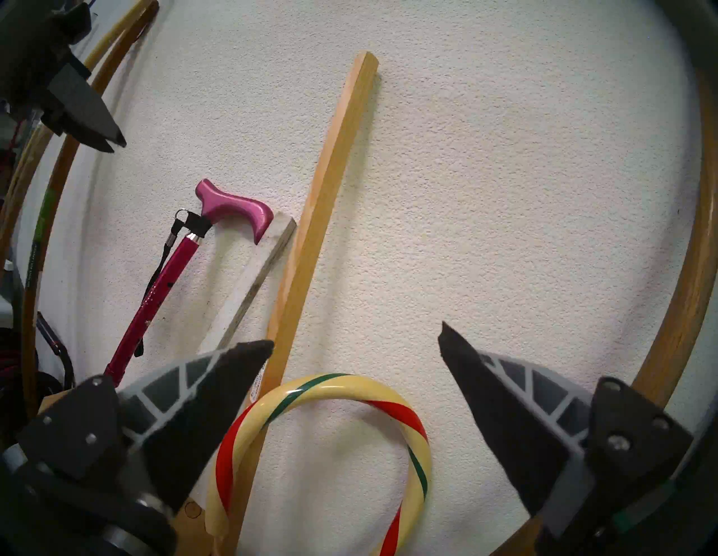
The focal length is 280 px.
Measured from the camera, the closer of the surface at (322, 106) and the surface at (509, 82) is the surface at (509, 82).
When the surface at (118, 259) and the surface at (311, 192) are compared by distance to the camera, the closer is the surface at (311, 192).
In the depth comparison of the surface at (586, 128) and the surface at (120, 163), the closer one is the surface at (586, 128).
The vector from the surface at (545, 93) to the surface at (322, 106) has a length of 22.8 centimeters.
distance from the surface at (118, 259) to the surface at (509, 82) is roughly 56.7 centimeters
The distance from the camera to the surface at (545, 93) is 22.3 centimeters.
